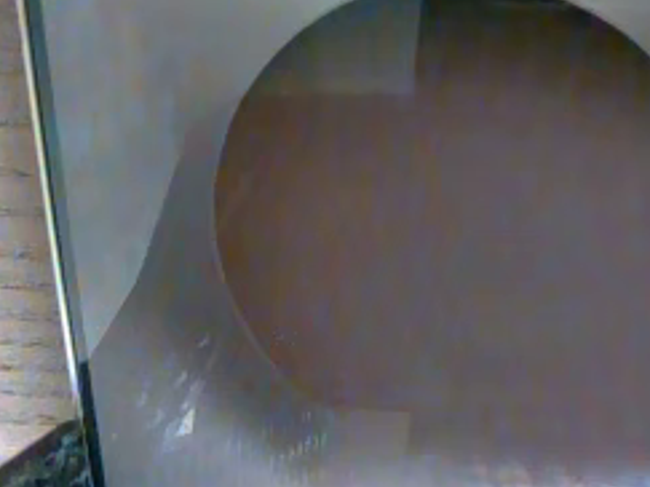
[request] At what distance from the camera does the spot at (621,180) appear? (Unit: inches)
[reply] 3.2 in
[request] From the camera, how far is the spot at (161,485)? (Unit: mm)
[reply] 102 mm
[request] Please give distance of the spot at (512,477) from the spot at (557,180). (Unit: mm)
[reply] 34 mm
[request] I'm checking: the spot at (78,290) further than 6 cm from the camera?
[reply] Yes
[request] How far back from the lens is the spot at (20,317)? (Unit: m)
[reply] 0.101 m
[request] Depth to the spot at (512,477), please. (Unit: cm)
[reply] 9.4 cm
